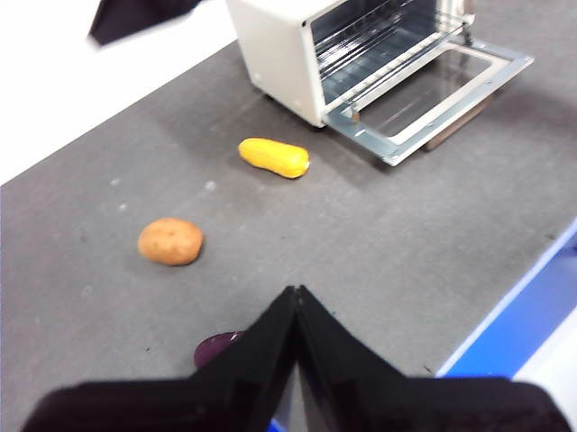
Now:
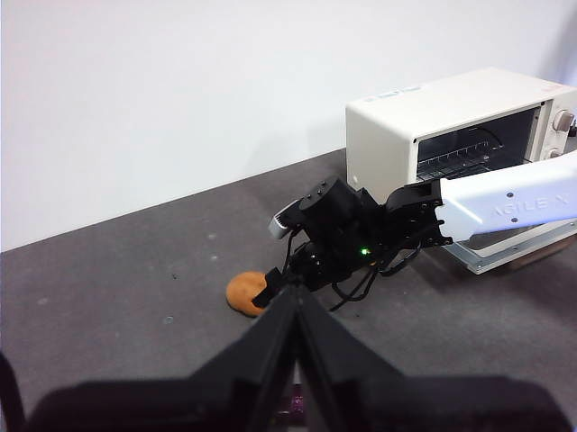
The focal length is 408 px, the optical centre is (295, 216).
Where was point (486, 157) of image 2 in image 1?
[397, 16]
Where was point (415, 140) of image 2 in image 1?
[304, 24]
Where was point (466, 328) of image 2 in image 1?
[390, 225]
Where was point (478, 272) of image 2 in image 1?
[394, 163]
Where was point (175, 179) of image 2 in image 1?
[56, 122]
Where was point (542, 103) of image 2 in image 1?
out of view
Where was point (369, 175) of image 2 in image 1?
[270, 71]
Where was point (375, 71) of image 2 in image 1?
out of view
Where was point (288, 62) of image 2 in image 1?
out of view
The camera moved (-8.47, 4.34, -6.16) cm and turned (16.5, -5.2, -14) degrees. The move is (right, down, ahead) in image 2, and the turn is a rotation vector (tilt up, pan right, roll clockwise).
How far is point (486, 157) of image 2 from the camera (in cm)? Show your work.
Match in image 1: (397, 16)
Lens distortion: small
Without the rotation = (397, 16) rotated by (-16.5, 5.2, 14) degrees = (457, 174)
Parallax in x = 457 - 486 = -29 px
Pixels from centre = 457 - 295 = 162 px
Depth = (focal length * move right - pixels from centre * move ahead) / parallax = (408 * (-8.47) - 162 * (-6.16)) / (-29) = (-3455.76 - (-997.92)) / (-29) = -2457.84 / (-29) = 84.8 cm
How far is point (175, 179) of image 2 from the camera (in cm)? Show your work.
Match in image 1: (56, 122)
Lens distortion: small
Without the rotation = (56, 122) rotated by (-16.5, 5.2, 14) degrees = (125, 196)
Parallax in x = 125 - 175 = -50 px
Pixels from centre = 125 - 295 = -170 px
Depth = (focal length * move right - pixels from centre * move ahead) / parallax = (408 * (-8.47) - (-170) * (-6.16)) / (-50) = (-3455.76 - 1047.2) / (-50) = -4502.96 / (-50) = 90.1 cm
